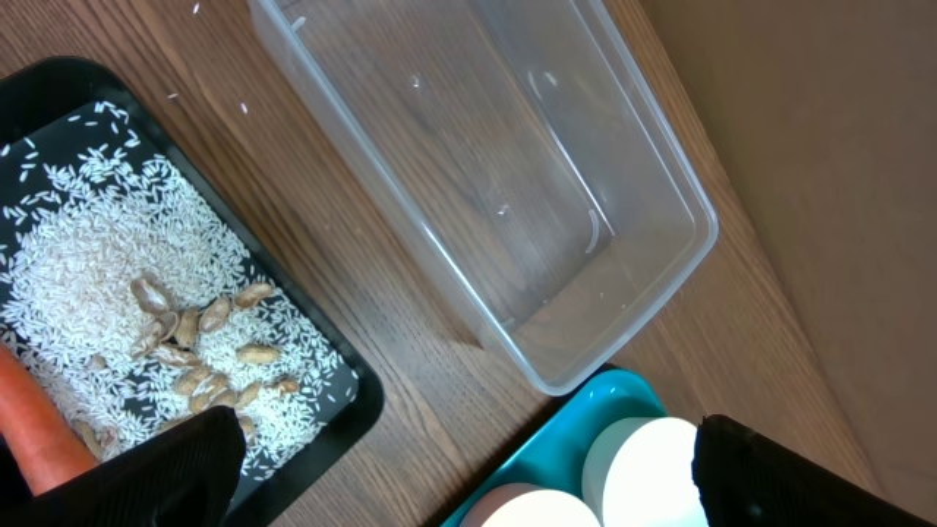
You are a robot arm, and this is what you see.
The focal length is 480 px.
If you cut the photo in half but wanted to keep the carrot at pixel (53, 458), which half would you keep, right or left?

left

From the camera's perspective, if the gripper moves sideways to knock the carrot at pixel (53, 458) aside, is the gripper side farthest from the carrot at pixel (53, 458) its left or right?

right

